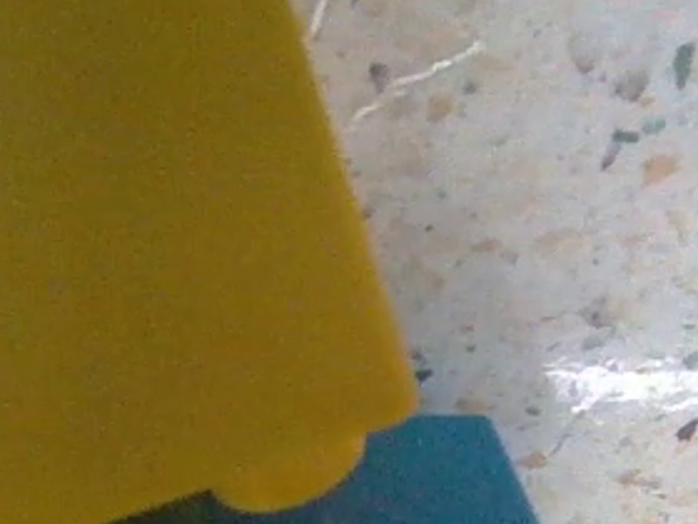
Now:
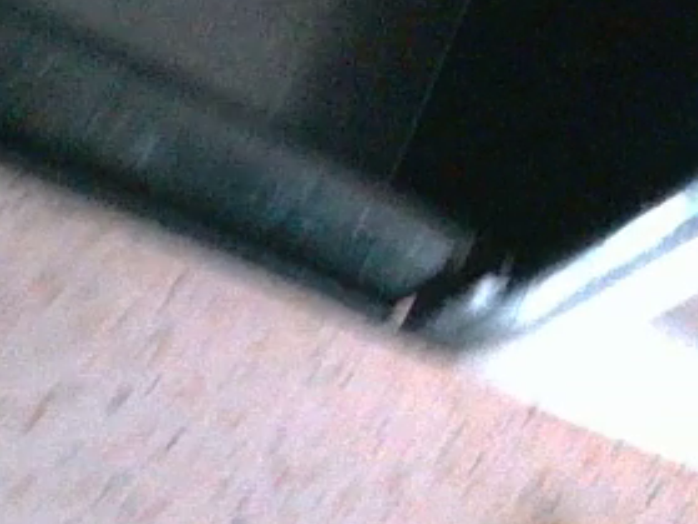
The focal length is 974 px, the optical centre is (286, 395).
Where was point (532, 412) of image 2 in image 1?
out of view
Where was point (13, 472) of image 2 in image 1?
out of view
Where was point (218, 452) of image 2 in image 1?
out of view
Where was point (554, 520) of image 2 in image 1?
out of view
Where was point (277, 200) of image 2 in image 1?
out of view
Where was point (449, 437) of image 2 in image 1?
out of view
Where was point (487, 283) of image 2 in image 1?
out of view
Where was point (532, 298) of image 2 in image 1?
out of view
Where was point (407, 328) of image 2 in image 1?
out of view
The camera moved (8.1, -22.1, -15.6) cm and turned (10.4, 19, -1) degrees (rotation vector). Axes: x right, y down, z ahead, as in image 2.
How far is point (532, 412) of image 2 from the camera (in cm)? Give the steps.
Same point in image 1: out of view, so can't triangulate
Depth by eye ~ 22.4 cm
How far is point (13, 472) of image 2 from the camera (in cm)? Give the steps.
Same point in image 1: out of view, so can't triangulate
Depth by eye ~ 18.1 cm
